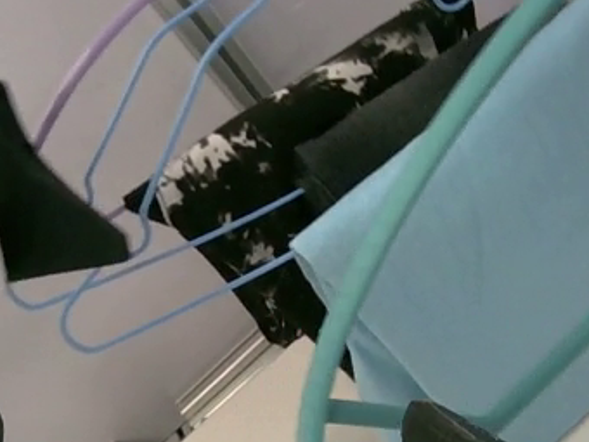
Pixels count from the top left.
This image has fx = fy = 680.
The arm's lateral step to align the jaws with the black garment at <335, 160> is 7.8 cm right.
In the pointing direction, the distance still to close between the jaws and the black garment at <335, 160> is 26.8 cm.
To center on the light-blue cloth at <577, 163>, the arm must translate right.
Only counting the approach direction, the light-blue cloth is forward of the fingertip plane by 24.8 cm.
